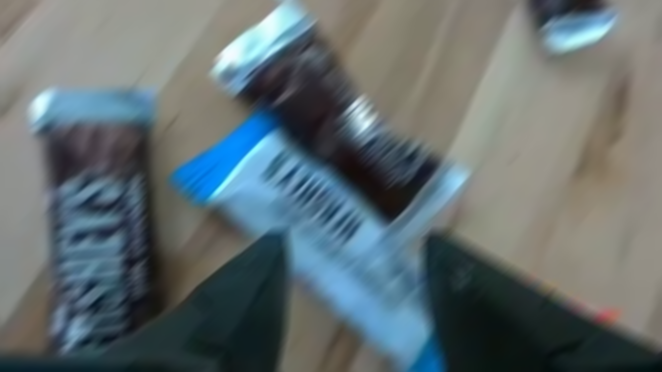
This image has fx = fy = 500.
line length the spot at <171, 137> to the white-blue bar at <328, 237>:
55 millimetres.
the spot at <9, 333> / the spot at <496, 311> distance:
121 millimetres.
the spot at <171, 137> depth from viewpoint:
144 millimetres.
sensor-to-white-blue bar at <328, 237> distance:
136 millimetres.
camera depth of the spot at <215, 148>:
141 millimetres.
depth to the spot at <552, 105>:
179 millimetres.
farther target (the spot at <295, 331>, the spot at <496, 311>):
The spot at <295, 331>.
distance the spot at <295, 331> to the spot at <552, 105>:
120 millimetres.
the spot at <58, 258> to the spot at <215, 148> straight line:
49 millimetres.
